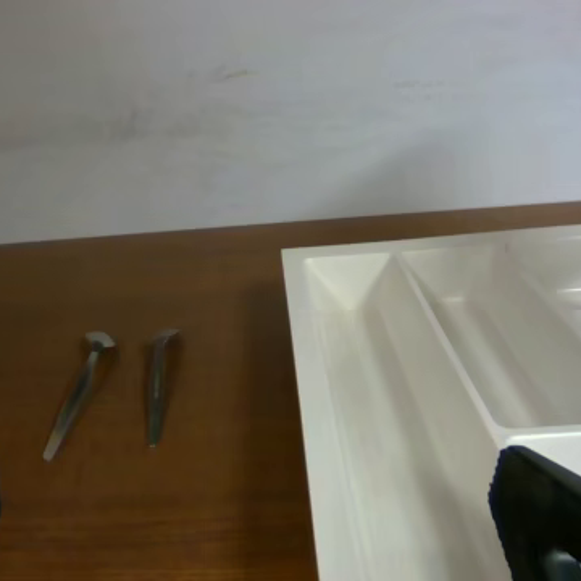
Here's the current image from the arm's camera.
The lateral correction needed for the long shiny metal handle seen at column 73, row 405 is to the left.
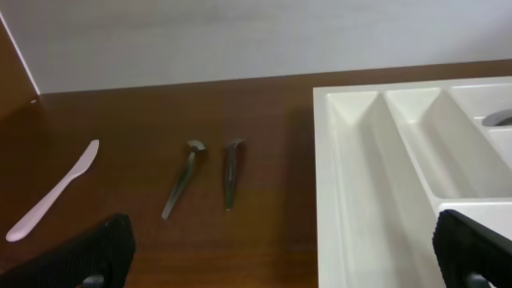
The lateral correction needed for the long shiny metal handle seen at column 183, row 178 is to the left.
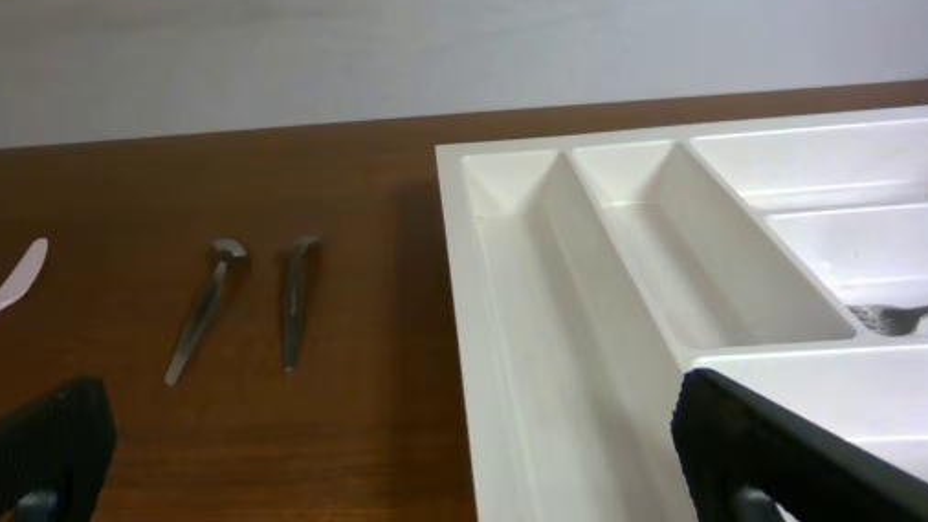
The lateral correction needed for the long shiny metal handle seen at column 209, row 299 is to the left.
